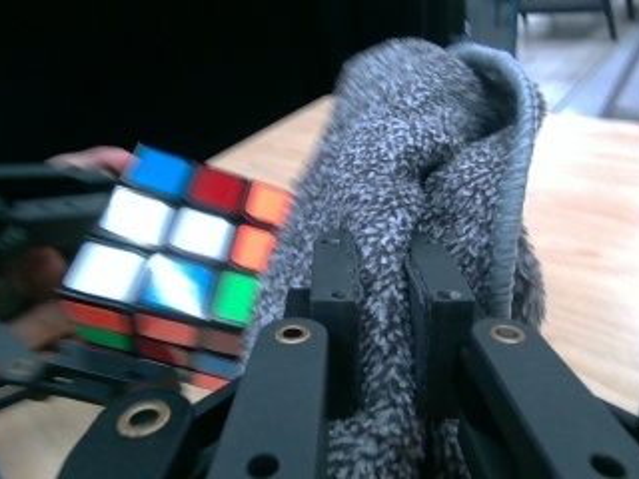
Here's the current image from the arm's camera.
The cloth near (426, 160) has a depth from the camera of 99 mm.
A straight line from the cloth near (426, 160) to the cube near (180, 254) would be 81 mm long.
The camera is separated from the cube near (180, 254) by 138 mm.
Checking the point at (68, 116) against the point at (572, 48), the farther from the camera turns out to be the point at (572, 48).
